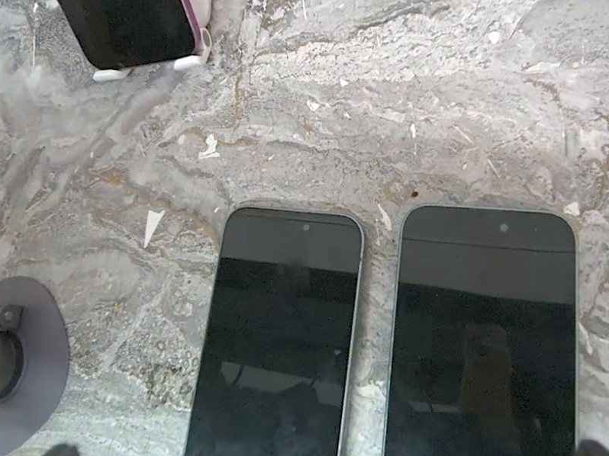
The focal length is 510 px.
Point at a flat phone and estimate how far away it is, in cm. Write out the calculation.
Location: (272, 404)
Endpoints: (194, 396), (342, 412)
Apparent span = √((342 − 194)² + (412 − 396)²) = 149 px
True span ≈ 6.8 cm
Distance from the camera = focal length × true span ÷ apparent span = 510 × 6.8 ÷ 149 = 23.3 cm
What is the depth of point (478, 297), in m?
0.21
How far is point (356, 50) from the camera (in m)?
0.27
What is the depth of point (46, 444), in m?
0.26
